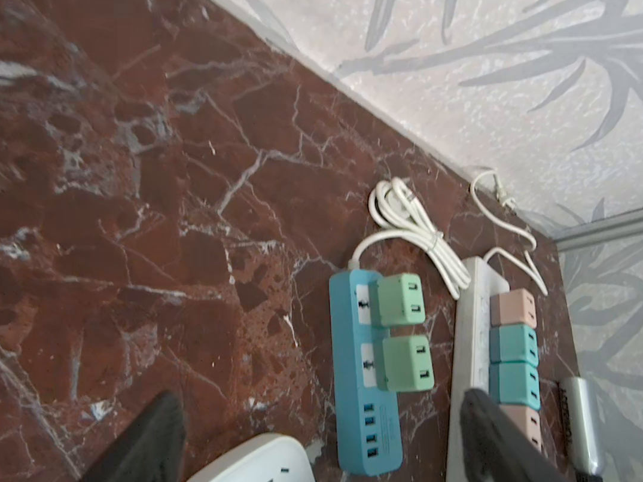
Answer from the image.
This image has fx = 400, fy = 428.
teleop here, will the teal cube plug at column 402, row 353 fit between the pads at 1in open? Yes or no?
No.
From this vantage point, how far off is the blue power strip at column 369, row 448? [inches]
Approx. 13.3in.
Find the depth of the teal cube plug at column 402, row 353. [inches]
Approx. 13.7in.
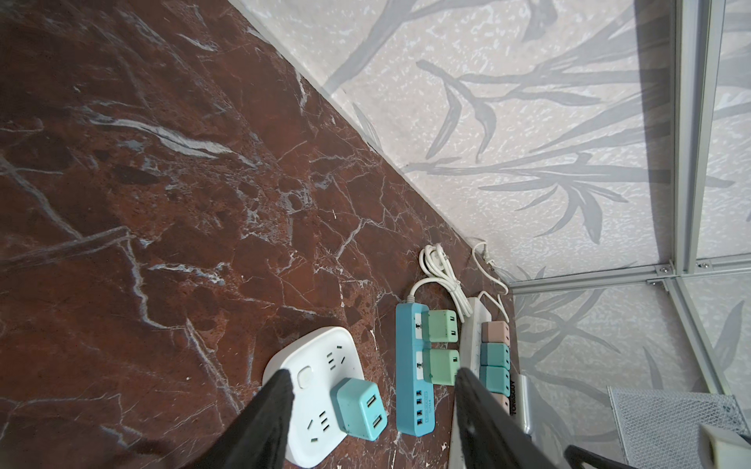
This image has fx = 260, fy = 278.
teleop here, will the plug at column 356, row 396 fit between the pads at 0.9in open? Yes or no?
No.
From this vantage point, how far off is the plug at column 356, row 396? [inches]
Approx. 9.5in.
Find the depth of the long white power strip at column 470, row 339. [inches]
Approx. 20.4in.
